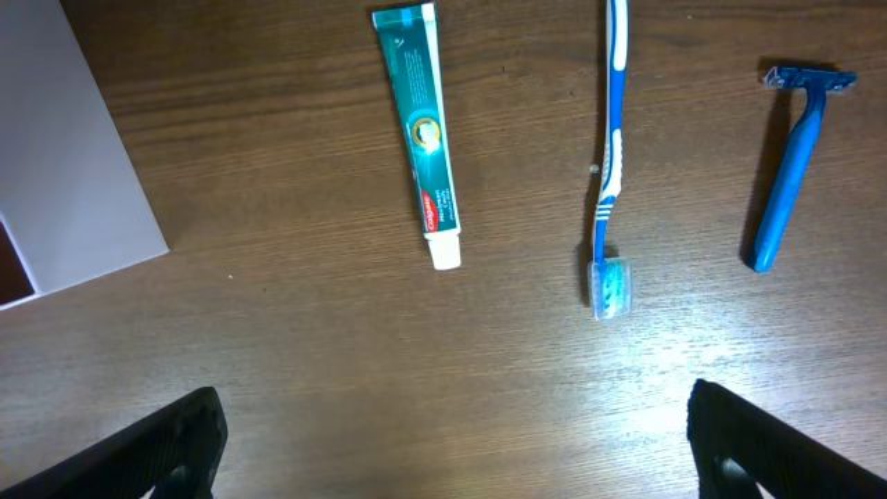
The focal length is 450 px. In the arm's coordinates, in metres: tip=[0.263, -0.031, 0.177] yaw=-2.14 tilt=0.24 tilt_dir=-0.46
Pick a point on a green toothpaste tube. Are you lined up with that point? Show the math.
Green toothpaste tube: pixel (405, 25)
Spot straight below the gripper: (448, 252)
Error right in the picture: about -0.025 m
Error up in the picture: about 0.124 m
Picture right, in the arm's axes = (cos(yaw), sin(yaw)) = (cos(-2.14), sin(-2.14)) = (-0.539, -0.842)
Picture up, in the arm's axes = (-sin(yaw), cos(yaw)) = (0.842, -0.539)
Move = error right * picture right + error up * picture up = -0.025 * (-0.539, -0.842) + 0.124 * (0.842, -0.539) = (0.118, -0.046) m
Goal = tip + move = (0.263, -0.031) + (0.118, -0.046) = (0.381, -0.077) m
Length of the move = sqrt(0.118^2 + (-0.046)^2) = 0.127 m
Lined up (within 0.02 m)? 0.127 >= 0.02, so no
